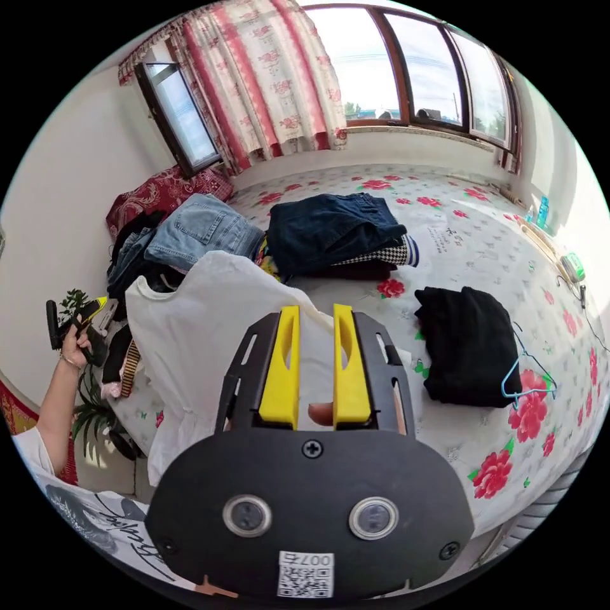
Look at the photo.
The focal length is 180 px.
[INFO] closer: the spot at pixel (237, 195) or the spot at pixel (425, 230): The spot at pixel (425, 230).
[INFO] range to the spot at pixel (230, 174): 131 centimetres.
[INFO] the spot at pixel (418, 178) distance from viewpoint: 96 centimetres.
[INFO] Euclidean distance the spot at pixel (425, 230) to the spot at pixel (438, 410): 69 centimetres.
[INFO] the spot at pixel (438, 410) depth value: 29 centimetres.
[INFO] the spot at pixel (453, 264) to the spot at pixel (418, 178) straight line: 100 centimetres.
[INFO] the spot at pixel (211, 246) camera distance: 52 centimetres.
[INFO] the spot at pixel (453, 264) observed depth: 49 centimetres.
